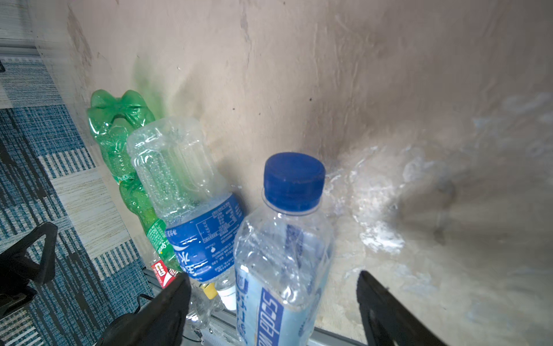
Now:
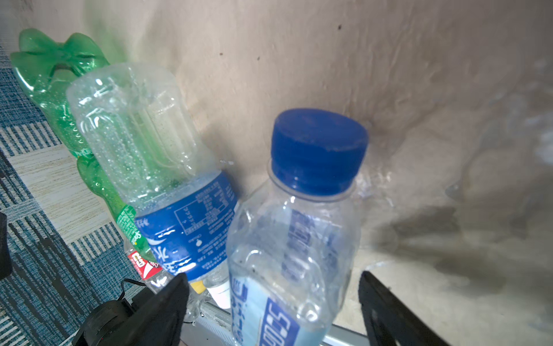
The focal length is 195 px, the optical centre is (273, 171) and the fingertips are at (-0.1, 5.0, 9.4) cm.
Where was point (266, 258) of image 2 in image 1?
[261, 257]
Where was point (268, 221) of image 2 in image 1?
[262, 231]
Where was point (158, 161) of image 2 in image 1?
[186, 186]
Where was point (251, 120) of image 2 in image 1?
[254, 155]
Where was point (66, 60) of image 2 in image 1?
[121, 111]
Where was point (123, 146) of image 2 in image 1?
[162, 175]
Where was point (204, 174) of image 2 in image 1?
[218, 196]
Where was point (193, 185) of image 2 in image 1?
[210, 205]
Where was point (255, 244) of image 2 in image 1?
[253, 247]
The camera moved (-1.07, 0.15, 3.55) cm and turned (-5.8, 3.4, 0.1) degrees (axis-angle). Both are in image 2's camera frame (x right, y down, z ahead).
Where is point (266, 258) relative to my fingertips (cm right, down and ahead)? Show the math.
Same point in image 1: (261, 257)
Lens distortion: small
Without the rotation = (261, 257) rotated by (5.8, -3.4, -0.1) degrees = (250, 235)
Parallax in y = 235 - 258 = -23 px
Pixels from centre = 235 - 171 = 64 px
Depth = (focal length * move down - pixels from centre * move ahead) / parallax = (195 * 0.15 - 64 * 3.55) / (-23) = (29.25 - 227.2) / (-23) = -197.95 / (-23) = 8.6 cm
Right of the camera ~ -0.3 cm
Down from the camera ~ 3.6 cm
From the fingertips = (right, down, depth) - fingertips = (-0.3, 3.6, 8.6) - (-0.1, 5.0, 9.4) = (-0.2, -1.4, -0.8) cm
Would the fingertips close on that exact spot? maybe
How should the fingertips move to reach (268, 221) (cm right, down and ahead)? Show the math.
Same point in image 1: (262, 231)
Lens distortion: small
Without the rotation = (262, 231) rotated by (5.8, -3.4, -0.1) degrees = (251, 210)
Parallax in x = 251 - 268 = -17 px
Pixels from centre = 251 - 273 = -22 px
Depth = (focal length * move right - pixels from centre * move ahead) / parallax = (195 * (-1.07) - (-22) * 3.55) / (-17) = (-208.65 - (-78.1)) / (-17) = -130.55 / (-17) = 7.7 cm
Right of the camera = (x - centre x) * depth / focal length = (268 - 273) * 7.7 / 195 = -0.2 cm
Down from the camera = (y - centre y) * depth / focal length = (221 - 171) * 7.7 / 195 = 2.0 cm
From the fingertips = (right, down, depth) - fingertips = (-0.2, 2.0, 7.7) - (-0.1, 5.0, 9.4) = (-0.1, -3.0, -1.7) cm
Would the fingertips close on that exact spot? no
